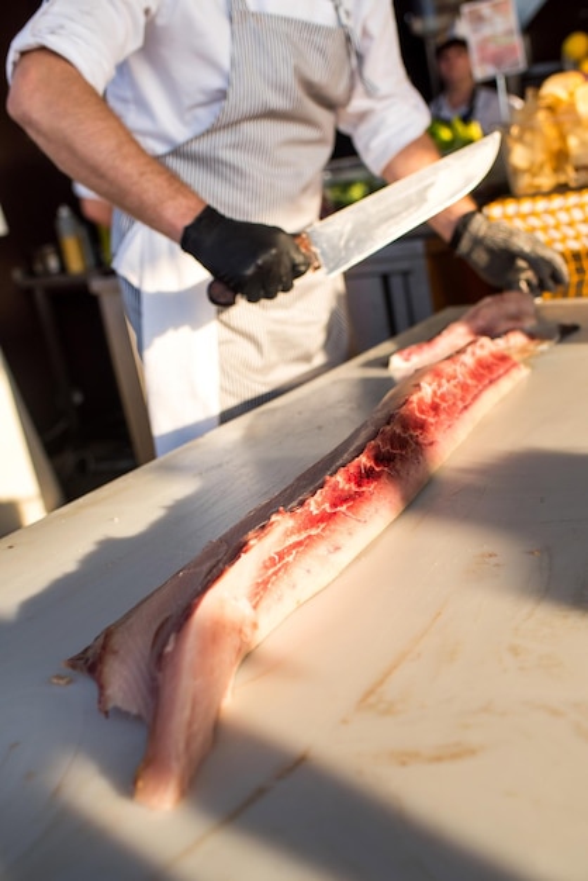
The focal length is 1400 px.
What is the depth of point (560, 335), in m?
2.038
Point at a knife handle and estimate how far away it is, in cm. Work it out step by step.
Pixel: (229, 296)
Endpoints: (210, 300), (311, 246)
Size in the image = √((311 - 210)² + (300 - 246)²) = 115 px
True size ≈ 15.7 cm
Distance from the camera = focal length · true size / size in the image = 1400 · 15.7 / 115 = 191.1 cm
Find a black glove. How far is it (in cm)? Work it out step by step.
Pixel: (245, 255)
Endpoints: (183, 232), (298, 276)
Size in the image = √((298 - 183)² + (276 - 232)²) = 123 px
True size ≈ 16.3 cm
Distance from the camera = focal length · true size / size in the image = 1400 · 16.3 / 123 = 185.5 cm
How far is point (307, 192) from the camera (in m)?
2.222
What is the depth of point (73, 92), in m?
1.883
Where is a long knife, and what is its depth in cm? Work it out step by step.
Pixel: (388, 213)
Endpoints: (214, 303), (498, 148)
Size in the image = √((498 - 214)² + (303 - 148)²) = 324 px
True size ≈ 45.0 cm
Distance from the camera = focal length · true size / size in the image = 1400 · 45.0 / 324 = 194.4 cm
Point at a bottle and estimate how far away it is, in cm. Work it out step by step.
Pixel: (69, 239)
Endpoints: (62, 206), (76, 273)
Size in the image = √((76 - 62)² + (273 - 206)²) = 68 px
True size ≈ 20.0 cm
Distance from the camera = focal length · true size / size in the image = 1400 · 20.0 / 68 = 411.8 cm
